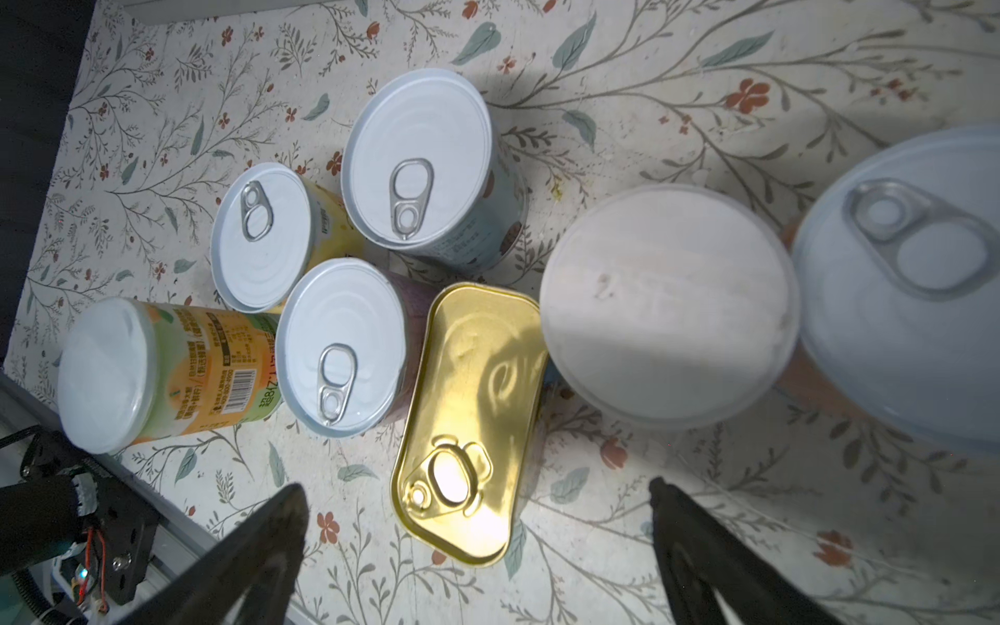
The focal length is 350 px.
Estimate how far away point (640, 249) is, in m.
0.100
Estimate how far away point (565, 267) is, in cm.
10.8
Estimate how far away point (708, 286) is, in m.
0.093
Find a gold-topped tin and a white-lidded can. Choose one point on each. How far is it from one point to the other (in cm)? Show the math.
Gold-topped tin: at (460, 474), depth ≈ 14.1 cm
White-lidded can: at (432, 185), depth ≈ 14.8 cm
Gap in the image plane ≈ 11.2 cm
Depth gap = 14.8 - 14.1 = 0.7 cm
Straight-line distance = √(gap in the image plane² + depth gap²) = √(11.2² + 0.7²) = 11.2 cm
